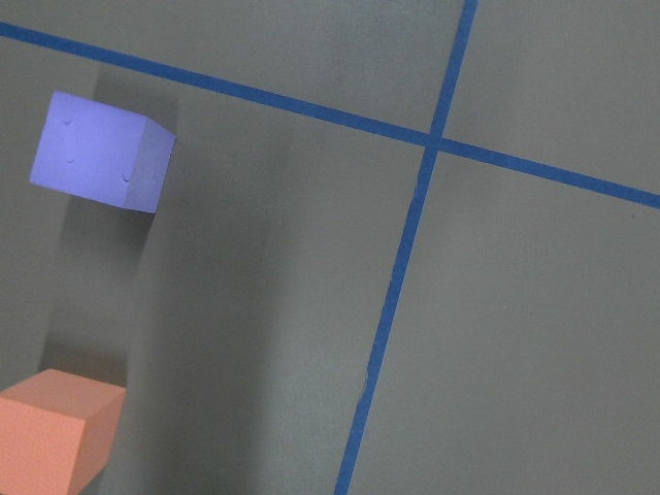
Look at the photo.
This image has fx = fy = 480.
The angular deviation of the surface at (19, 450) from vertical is 87 degrees.
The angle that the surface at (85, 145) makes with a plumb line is 89 degrees.
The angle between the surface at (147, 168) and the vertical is 0 degrees.
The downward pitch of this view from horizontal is 88 degrees.
